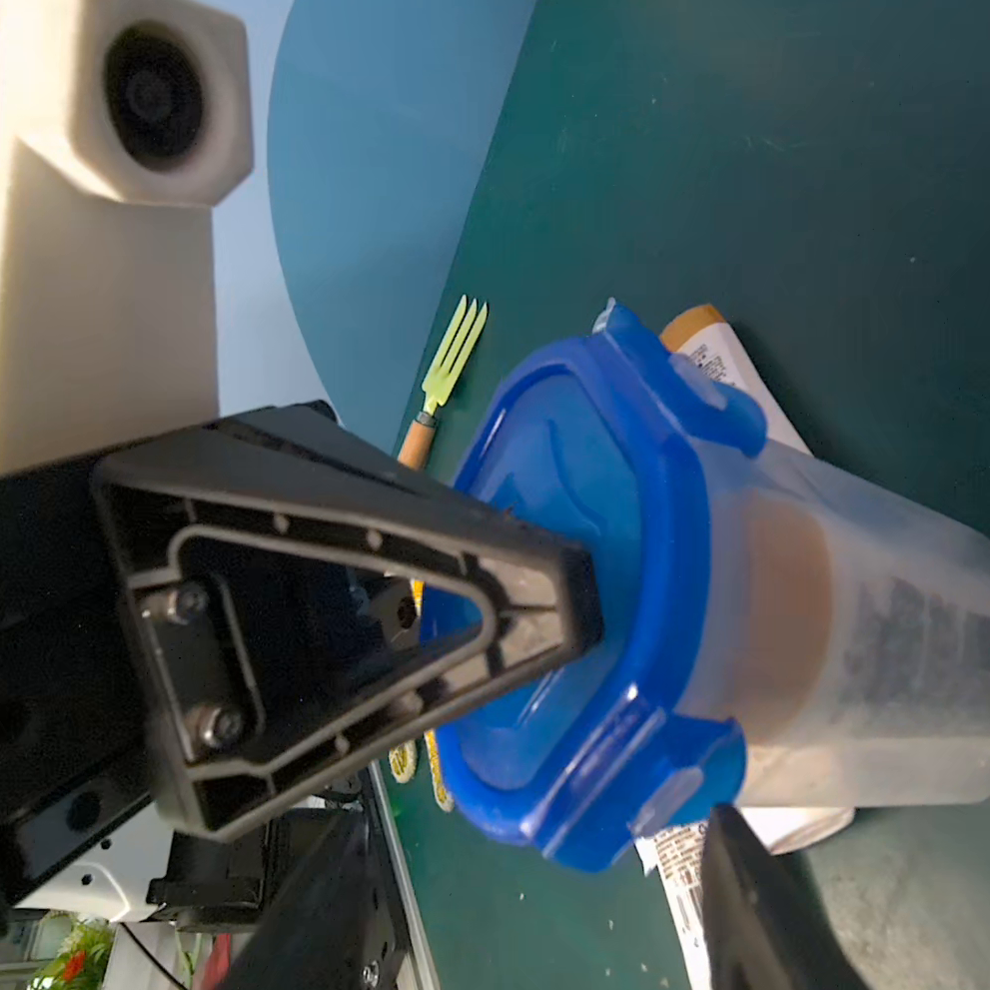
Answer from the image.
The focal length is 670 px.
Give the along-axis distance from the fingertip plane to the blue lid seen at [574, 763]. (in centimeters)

0.9

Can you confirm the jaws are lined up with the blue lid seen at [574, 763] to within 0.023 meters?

Yes

